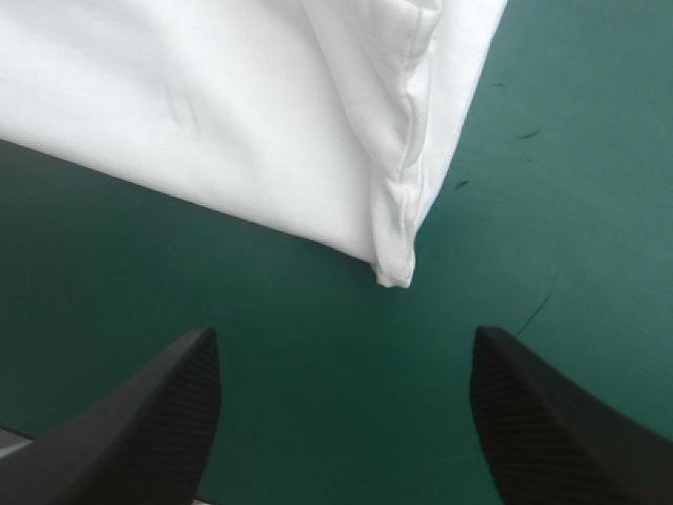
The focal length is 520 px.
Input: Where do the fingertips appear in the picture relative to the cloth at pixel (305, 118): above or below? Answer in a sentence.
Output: The fingertips appear below the cloth at pixel (305, 118) in the picture.
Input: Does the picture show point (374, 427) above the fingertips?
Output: No.
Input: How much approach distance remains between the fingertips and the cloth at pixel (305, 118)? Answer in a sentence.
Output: The remaining forward travel before the fingers are even with the cloth is 115 millimetres.
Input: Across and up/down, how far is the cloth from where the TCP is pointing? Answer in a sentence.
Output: The end effector points straight at the cloth after shifting 14 millimetres left and 40 millimetres up.
